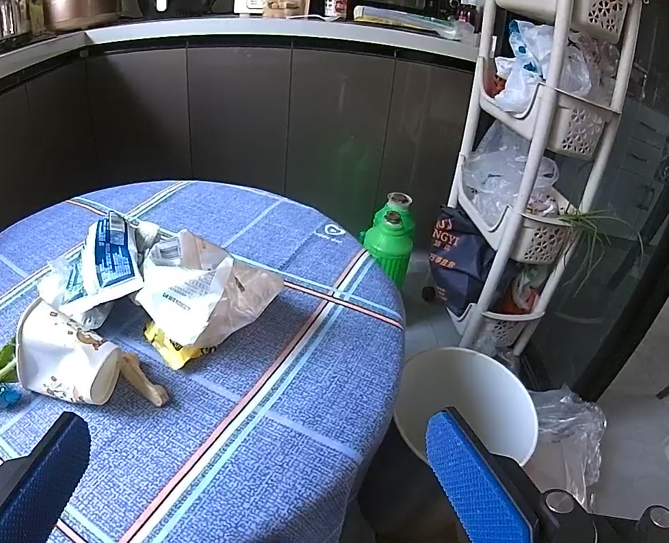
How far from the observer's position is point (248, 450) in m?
0.282

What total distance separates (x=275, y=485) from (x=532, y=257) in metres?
0.860

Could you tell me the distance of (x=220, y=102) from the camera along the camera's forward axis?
1.130 metres

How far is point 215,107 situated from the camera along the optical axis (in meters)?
1.136

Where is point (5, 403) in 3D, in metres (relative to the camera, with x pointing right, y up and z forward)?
(-0.272, -0.109, 0.261)

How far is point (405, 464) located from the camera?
417 millimetres

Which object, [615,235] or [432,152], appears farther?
[432,152]

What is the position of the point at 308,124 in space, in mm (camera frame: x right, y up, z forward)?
(-67, 434, 1196)

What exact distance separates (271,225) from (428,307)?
883 millimetres

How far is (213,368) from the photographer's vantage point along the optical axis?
1.119 feet

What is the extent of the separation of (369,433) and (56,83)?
3.626 feet

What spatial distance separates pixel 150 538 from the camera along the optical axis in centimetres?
21.3

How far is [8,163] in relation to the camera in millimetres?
690

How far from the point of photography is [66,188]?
976 mm

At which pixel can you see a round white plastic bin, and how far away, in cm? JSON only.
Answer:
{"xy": [468, 400], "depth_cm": 55.1}

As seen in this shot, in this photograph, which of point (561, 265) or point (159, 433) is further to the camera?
point (561, 265)

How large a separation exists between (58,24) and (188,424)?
1307 millimetres

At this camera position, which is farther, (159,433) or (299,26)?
(299,26)
